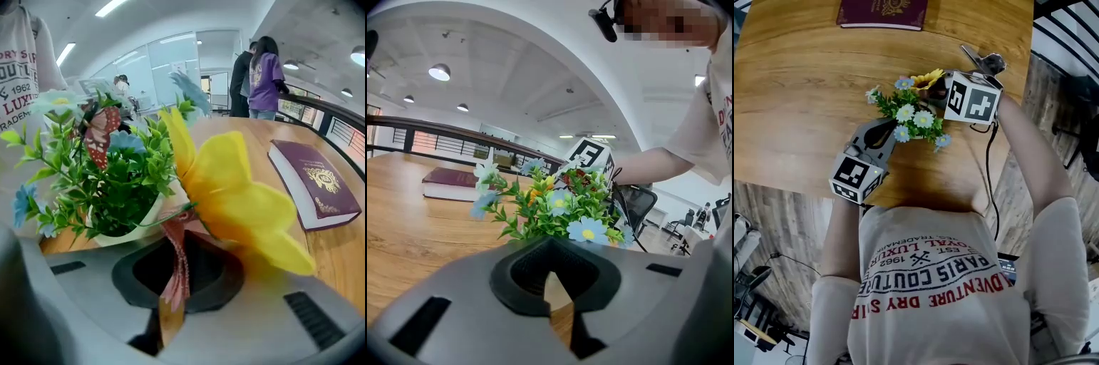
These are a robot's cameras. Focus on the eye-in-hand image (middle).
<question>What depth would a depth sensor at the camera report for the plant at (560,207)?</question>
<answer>0.119 m</answer>
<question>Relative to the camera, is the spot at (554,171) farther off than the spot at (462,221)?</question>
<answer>Yes</answer>
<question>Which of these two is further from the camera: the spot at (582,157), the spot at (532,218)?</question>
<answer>The spot at (582,157)</answer>
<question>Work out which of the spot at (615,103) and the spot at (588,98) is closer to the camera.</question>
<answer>The spot at (615,103)</answer>
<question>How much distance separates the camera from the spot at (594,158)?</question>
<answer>0.171 m</answer>
